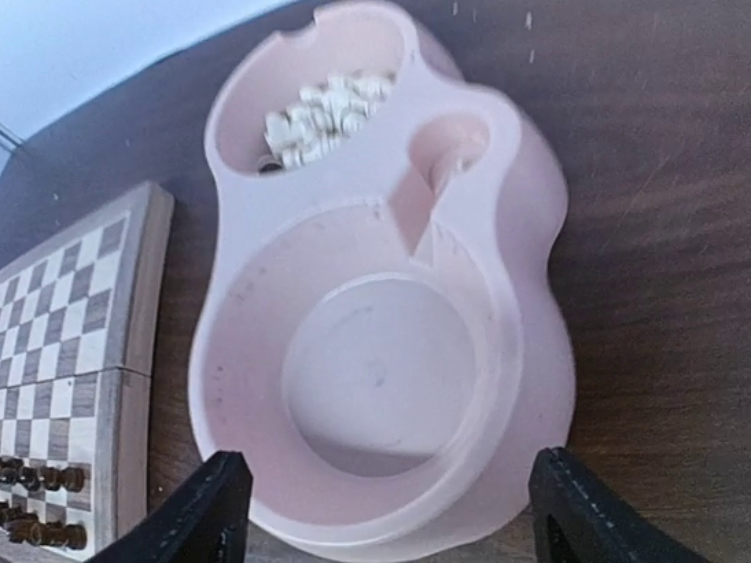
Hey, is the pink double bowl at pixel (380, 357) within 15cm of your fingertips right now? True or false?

true

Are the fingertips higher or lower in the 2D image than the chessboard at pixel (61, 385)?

lower

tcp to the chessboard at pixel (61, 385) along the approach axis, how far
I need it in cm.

12.8cm

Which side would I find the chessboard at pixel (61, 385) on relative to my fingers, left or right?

left

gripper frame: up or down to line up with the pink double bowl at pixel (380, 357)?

down

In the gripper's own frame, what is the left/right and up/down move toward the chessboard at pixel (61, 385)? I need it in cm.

left: 22.3cm and down: 11.3cm

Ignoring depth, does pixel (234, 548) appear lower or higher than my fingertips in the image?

lower

